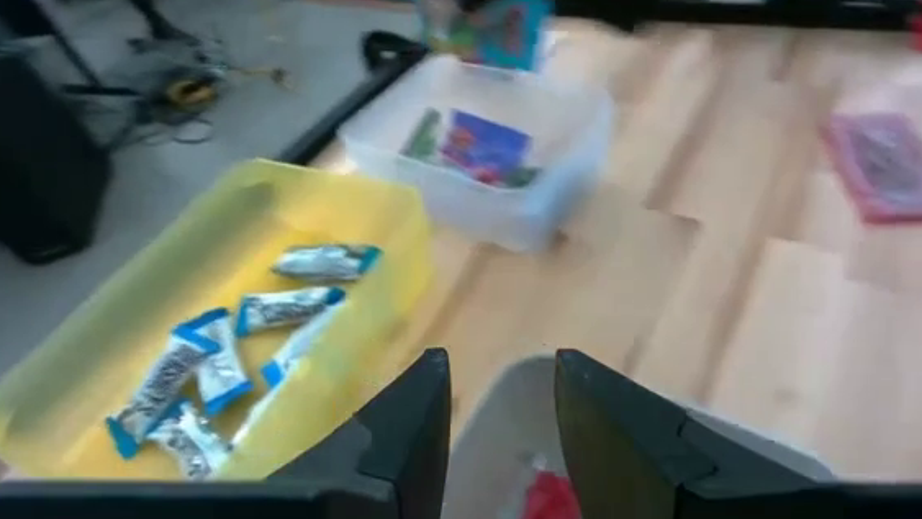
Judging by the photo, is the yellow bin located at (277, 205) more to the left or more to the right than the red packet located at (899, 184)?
left

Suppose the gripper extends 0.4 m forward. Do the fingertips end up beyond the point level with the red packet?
yes

